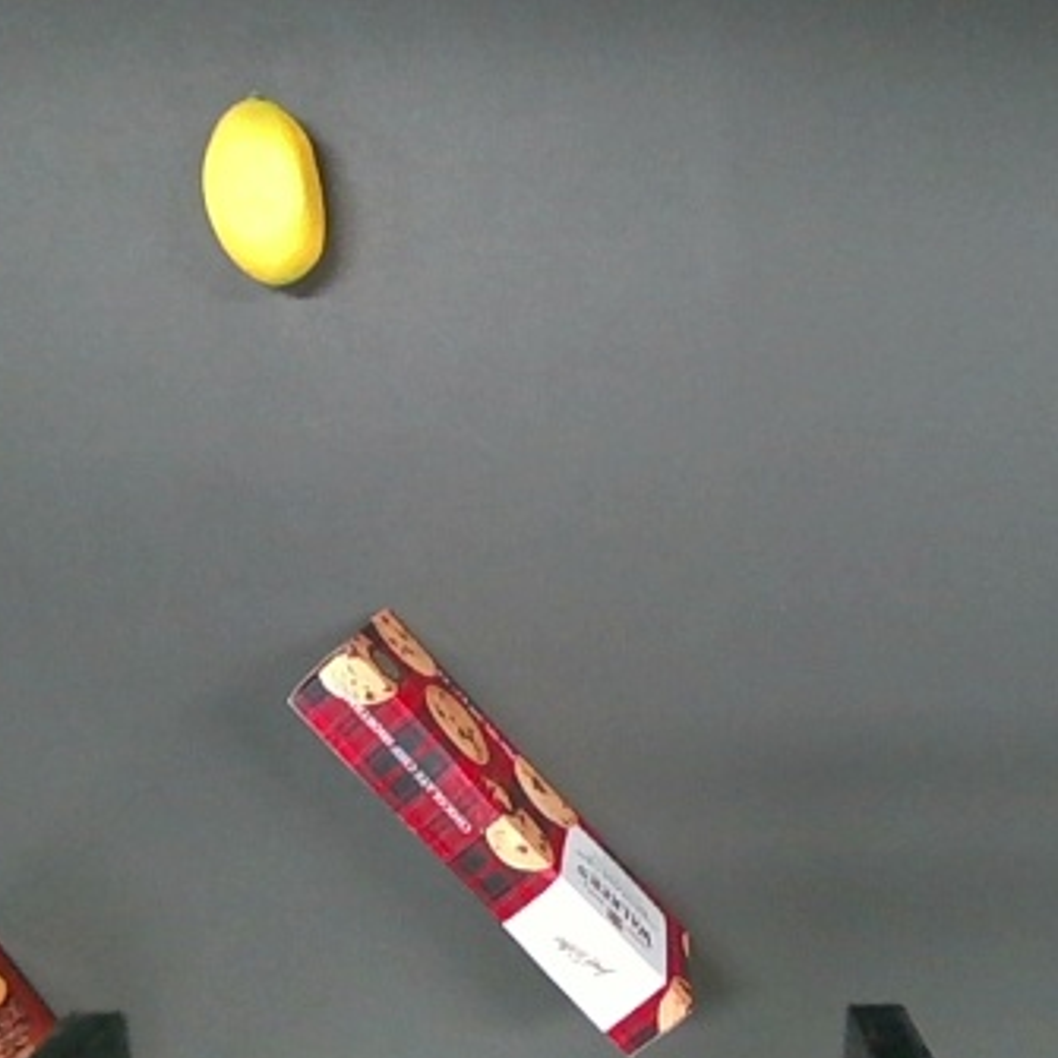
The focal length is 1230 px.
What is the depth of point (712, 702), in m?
0.636
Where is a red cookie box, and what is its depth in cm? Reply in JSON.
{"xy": [494, 822], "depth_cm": 54.6}
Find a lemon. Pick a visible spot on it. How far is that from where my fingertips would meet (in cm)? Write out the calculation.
Where the fingertips would meet: at (476, 1012), depth ≈ 16.3 cm
Lemon: at (266, 187), depth ≈ 54.1 cm
Forward = object depth − fingertip depth = 54.1 − 16.3 = 37.8 cm
Right of the fingertips ≈ -12.1 cm
Down from the fingertips ≈ -24.4 cm
Total distance = √(forward² + right² + down²) = √(37.8² + (-12.1)² + (-24.4)²) = 46.6 cm
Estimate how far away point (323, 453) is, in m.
0.617
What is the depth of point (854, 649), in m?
0.630
